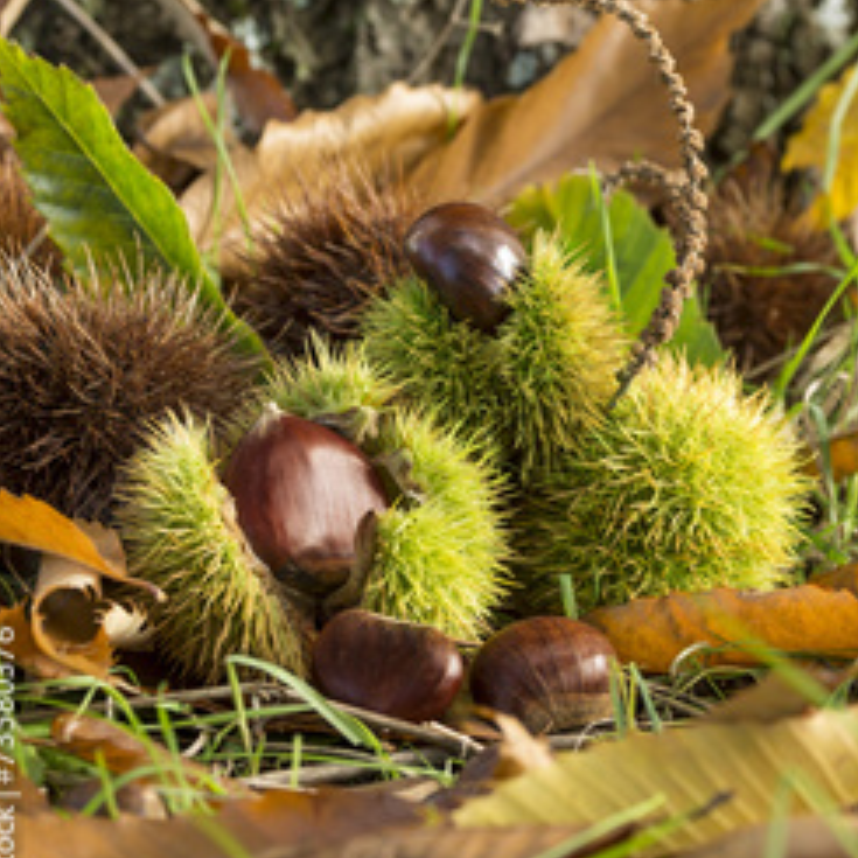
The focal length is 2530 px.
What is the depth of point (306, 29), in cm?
61.5
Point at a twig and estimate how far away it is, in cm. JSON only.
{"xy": [653, 173], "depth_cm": 45.3}
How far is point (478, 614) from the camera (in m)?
0.422
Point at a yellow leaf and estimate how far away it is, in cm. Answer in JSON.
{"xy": [719, 775], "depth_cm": 34.7}
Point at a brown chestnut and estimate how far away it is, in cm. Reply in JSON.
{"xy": [306, 499], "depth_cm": 40.9}
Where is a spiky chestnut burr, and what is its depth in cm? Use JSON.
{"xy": [243, 590], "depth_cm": 40.3}
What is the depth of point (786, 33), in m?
0.646
